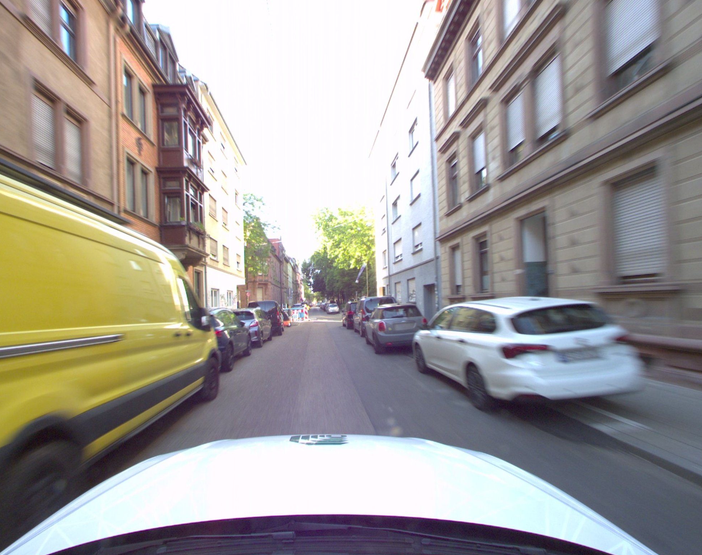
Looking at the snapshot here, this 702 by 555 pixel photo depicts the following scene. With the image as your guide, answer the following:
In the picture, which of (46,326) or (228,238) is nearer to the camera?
(46,326)

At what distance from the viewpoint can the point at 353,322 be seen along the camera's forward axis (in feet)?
64.7

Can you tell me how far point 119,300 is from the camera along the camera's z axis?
302cm

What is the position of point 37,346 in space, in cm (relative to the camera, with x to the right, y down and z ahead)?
(-201, 44, 201)

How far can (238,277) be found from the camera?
28.5 meters

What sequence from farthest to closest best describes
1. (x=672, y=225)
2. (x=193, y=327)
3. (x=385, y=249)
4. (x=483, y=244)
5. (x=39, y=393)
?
(x=385, y=249)
(x=483, y=244)
(x=672, y=225)
(x=193, y=327)
(x=39, y=393)

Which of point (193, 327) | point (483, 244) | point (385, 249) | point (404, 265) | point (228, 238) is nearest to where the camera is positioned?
point (193, 327)

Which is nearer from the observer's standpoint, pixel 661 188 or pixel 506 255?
pixel 661 188

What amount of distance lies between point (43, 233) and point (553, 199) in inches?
375

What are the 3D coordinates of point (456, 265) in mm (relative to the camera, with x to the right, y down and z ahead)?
(4170, -408, 14834)

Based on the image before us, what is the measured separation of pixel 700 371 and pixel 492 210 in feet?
21.6

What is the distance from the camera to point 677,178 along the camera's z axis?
19.8ft

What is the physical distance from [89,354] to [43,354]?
0.47 m

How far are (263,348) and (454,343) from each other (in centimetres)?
784

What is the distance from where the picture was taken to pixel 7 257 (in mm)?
1891

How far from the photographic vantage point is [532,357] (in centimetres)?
444

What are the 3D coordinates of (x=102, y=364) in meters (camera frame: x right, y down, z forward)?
(-2.07, 0.71, 2.64)

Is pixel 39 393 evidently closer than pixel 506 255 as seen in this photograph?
Yes

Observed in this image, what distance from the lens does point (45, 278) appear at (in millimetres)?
2165

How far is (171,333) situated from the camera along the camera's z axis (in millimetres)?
4011

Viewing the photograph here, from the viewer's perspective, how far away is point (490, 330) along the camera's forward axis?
4.91m

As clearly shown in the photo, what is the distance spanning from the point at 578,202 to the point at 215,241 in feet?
65.8

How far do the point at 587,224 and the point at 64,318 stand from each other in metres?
8.88
